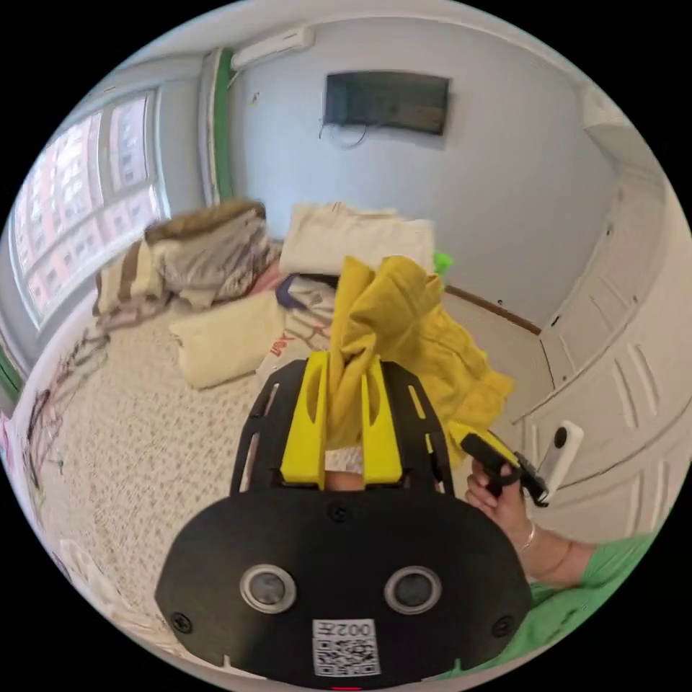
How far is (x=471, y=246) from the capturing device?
4.882 feet

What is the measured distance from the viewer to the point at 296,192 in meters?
1.673

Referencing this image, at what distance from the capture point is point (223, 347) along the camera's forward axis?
0.421m

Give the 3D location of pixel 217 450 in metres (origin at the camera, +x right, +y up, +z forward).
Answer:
(-0.268, -0.196, 0.333)

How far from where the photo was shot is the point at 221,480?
29.9 cm

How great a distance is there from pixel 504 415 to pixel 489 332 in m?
0.892

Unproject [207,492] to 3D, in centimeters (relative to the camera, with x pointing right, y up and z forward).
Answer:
(-27.2, -26.7, 27.8)

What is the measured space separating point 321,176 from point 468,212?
4.500 ft

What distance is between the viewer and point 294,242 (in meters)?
0.395

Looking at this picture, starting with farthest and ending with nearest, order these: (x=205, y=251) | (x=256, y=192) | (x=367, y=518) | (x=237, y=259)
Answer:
1. (x=256, y=192)
2. (x=237, y=259)
3. (x=205, y=251)
4. (x=367, y=518)

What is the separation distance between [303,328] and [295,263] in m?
0.140

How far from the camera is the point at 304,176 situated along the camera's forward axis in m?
1.518

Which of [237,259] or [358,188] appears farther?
[358,188]

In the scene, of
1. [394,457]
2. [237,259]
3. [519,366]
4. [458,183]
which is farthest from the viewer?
[519,366]

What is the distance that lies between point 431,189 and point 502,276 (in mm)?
1031

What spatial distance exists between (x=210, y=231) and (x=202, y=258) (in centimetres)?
8.4

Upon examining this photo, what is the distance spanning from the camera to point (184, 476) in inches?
11.19

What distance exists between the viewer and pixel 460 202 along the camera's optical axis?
4.079ft

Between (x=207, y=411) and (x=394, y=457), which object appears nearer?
(x=394, y=457)

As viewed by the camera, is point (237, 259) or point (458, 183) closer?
point (237, 259)

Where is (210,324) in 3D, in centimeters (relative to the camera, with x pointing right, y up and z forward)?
(-34.1, 7.2, 42.7)

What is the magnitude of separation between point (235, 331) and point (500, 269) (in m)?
2.118

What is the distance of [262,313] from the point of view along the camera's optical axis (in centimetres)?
48.2
